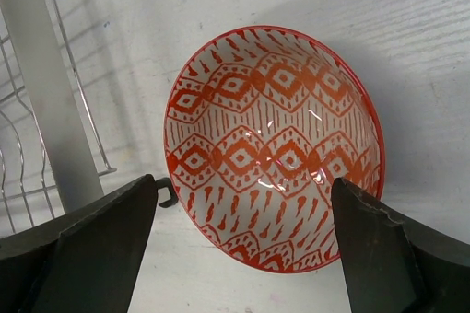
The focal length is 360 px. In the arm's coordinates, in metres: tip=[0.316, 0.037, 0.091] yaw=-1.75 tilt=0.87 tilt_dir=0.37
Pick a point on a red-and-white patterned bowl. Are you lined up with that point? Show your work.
Red-and-white patterned bowl: pixel (271, 118)
Spot straight below the gripper: (309, 157)
Offset right in the image: about -0.024 m
Offset up in the image: about 0.021 m
Image right, in the arm's axes = (cos(yaw), sin(yaw)) = (cos(-1.75), sin(-1.75)) = (-0.178, -0.984)
Image up, in the arm's axes = (-sin(yaw), cos(yaw)) = (0.984, -0.178)
Move = offset right * image right + offset up * image up = -0.024 * (-0.178, -0.984) + 0.021 * (0.984, -0.178) = (0.025, 0.020) m
Goal = tip + move = (0.316, 0.037) + (0.025, 0.020) = (0.341, 0.057) m
Distance to move = sqrt(0.025^2 + 0.020^2) = 0.032 m
Lined up (within 0.02 m)? 0.032 >= 0.02, so no
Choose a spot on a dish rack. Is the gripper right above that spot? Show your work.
Dish rack: pixel (11, 195)
Spot straight below the gripper: (309, 157)
Offset right in the image: about -0.387 m
Offset up in the image: about -0.095 m
Image right, in the arm's axes = (cos(yaw), sin(yaw)) = (cos(-1.75), sin(-1.75)) = (-0.178, -0.984)
Image up, in the arm's axes = (-sin(yaw), cos(yaw)) = (0.984, -0.178)
Move = offset right * image right + offset up * image up = -0.387 * (-0.178, -0.984) + (-0.095) * (0.984, -0.178) = (-0.025, 0.398) m
Goal = tip + move = (0.316, 0.037) + (-0.025, 0.398) = (0.291, 0.435) m
Distance to move = sqrt((-0.025)^2 + 0.398^2) = 0.399 m
Lined up (within 0.02 m)? 0.399 >= 0.02, so no
